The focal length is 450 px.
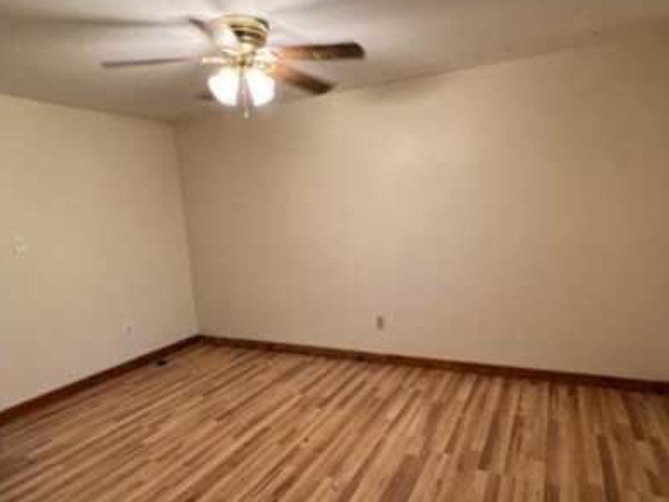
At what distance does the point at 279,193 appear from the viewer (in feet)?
13.7

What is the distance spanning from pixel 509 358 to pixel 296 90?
8.74ft

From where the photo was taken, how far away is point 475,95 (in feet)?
10.9

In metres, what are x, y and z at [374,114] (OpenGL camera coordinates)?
(0.32, 1.07, -3.69)

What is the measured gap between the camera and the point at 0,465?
8.44ft

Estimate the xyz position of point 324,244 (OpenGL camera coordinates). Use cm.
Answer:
(-9, 4, -404)

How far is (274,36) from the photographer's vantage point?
8.10ft

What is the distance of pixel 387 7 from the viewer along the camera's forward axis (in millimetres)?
2206

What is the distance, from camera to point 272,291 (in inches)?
172

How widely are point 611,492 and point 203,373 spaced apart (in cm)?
309

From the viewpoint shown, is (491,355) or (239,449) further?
(491,355)

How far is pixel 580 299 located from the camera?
312cm

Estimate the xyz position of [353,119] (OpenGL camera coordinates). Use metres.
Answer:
(0.16, 1.06, -3.77)

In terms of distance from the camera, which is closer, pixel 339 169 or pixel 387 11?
pixel 387 11

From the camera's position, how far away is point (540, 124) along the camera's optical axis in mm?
3145

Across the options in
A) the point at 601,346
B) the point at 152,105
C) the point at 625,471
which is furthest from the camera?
the point at 152,105

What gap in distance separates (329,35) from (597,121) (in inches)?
72.2

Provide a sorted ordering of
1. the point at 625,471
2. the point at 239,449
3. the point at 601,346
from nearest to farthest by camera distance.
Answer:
the point at 625,471, the point at 239,449, the point at 601,346

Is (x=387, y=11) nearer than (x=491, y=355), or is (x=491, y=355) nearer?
(x=387, y=11)

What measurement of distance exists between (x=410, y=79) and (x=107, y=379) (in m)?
3.53

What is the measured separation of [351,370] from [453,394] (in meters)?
0.94

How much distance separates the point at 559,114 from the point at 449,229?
3.47ft

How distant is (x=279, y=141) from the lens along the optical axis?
4.11 m
